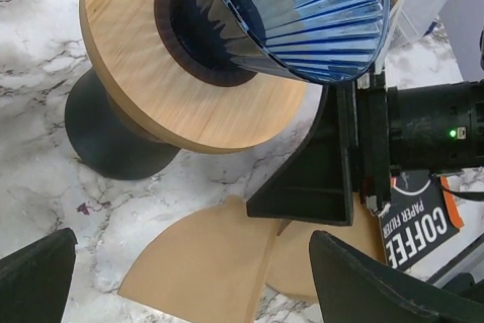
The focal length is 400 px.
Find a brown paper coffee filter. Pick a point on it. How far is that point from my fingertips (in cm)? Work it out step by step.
Where the fingertips would meet: pixel (191, 239), depth: about 14.9 cm
Brown paper coffee filter: pixel (200, 272), depth: about 32.2 cm
Ahead = object depth - fingertip depth = 32.2 - 14.9 = 17.3 cm
Right of the fingertips: about -0.1 cm
Down from the fingertips: about 4.9 cm
Distance = sqrt(ahead^2 + right^2 + down^2) = sqrt(17.3^2 + (-0.1)^2 + 4.9^2) = 18.0 cm
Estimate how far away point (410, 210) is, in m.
0.38
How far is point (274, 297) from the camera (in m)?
0.35
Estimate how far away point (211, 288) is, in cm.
32.4
